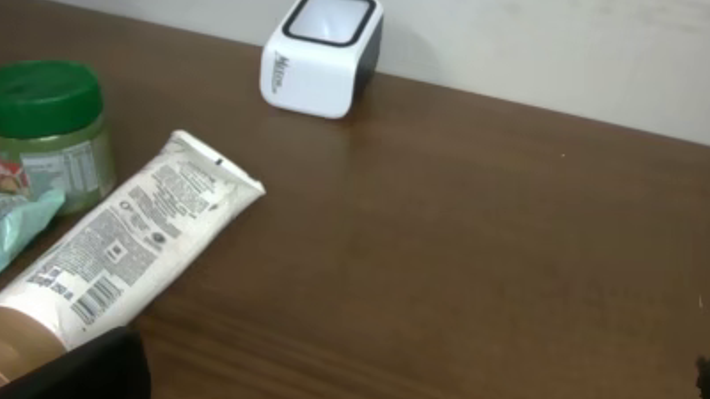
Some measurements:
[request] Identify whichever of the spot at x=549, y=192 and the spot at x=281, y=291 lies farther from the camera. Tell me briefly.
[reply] That would be the spot at x=549, y=192.
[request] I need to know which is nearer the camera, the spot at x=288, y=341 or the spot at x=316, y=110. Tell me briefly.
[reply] Closer: the spot at x=288, y=341
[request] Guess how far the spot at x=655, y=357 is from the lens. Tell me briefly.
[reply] It's roughly 12.6 inches from the lens.
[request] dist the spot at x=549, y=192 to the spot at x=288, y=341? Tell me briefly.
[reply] roughly 9.9 inches
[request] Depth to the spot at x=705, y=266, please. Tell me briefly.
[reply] 15.3 inches.
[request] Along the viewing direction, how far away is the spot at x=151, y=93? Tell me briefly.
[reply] Roughly 22.2 inches.
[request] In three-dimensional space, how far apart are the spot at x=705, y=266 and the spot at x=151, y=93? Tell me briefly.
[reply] Somewhere around 19.6 inches.
